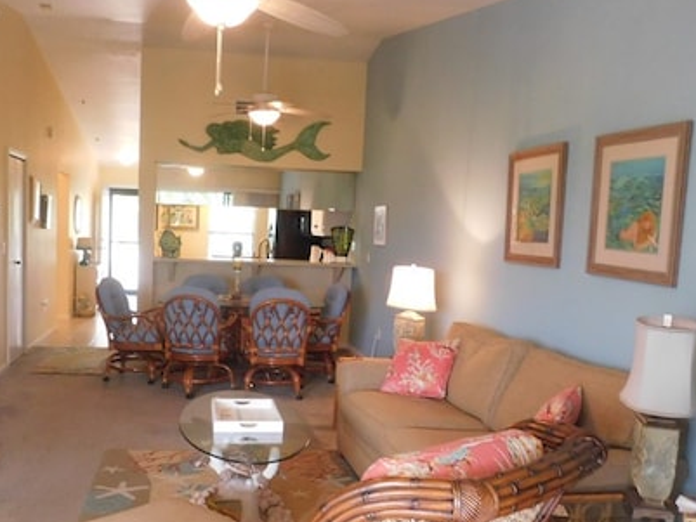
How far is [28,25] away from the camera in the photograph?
5.95 meters

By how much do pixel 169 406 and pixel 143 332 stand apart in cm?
82

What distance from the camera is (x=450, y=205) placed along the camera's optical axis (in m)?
5.03

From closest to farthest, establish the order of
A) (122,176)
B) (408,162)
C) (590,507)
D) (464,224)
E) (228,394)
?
(590,507), (228,394), (464,224), (408,162), (122,176)

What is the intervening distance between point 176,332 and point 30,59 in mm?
3103

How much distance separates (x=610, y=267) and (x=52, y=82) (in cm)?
652

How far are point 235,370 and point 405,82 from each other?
9.87ft

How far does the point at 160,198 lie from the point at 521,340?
4997 mm

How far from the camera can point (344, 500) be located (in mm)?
1114

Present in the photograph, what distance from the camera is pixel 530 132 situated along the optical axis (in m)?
4.06

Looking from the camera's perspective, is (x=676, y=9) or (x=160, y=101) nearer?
(x=676, y=9)

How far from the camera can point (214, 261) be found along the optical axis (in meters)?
6.98

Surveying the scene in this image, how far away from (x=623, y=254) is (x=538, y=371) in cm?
67

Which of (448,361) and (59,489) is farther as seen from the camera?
(448,361)

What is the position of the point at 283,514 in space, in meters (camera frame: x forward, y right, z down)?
(3.14, -0.31, 1.22)

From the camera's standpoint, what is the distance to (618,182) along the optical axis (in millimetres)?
3281

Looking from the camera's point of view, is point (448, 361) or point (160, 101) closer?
point (448, 361)

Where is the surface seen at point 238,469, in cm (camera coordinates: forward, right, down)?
(301, -50, 96)

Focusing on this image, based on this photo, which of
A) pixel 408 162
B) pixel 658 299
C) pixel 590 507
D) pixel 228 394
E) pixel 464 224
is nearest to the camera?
pixel 590 507

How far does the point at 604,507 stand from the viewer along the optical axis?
2394 mm

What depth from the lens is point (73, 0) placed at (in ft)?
16.8

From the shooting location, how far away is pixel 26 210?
6576 mm

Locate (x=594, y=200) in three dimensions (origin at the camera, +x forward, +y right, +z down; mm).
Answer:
(3448, 1203, -289)
